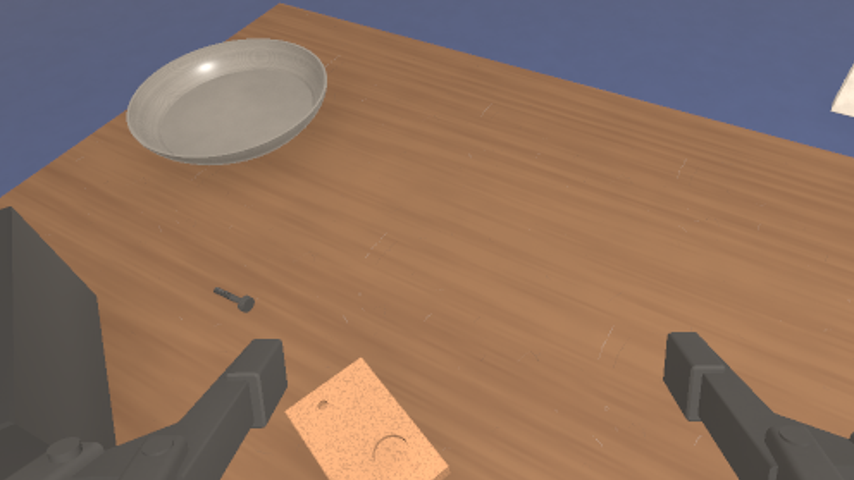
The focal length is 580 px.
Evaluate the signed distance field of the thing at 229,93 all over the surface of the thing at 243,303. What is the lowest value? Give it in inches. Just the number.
3.9
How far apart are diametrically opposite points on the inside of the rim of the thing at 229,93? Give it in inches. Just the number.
5.7
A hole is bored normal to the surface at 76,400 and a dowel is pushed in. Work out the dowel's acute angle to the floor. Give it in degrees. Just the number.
0
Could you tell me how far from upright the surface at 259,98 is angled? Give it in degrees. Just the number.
90
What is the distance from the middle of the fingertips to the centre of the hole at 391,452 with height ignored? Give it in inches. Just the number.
2.2
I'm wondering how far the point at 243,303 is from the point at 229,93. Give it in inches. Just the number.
8.6
